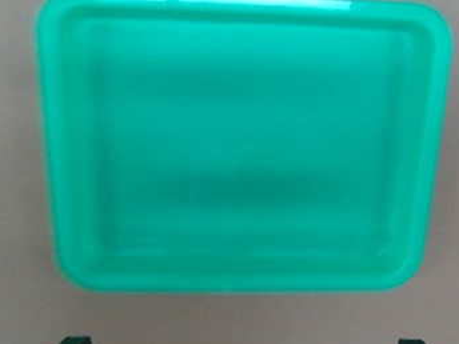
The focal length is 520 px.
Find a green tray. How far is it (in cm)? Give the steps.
Position in the image: (243, 139)
Edge pixels: (45, 138), (436, 148)
Span in pixels = √((436 − 45)² + (148 − 138)²) = 391 px
Physical span ≈ 32.7 cm
Depth = focal length × physical span / span in pixels = 520 × 32.7 / 391 = 43.5 cm
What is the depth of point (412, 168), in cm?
46.3
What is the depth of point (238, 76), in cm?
44.6
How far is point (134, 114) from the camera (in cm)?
44.6
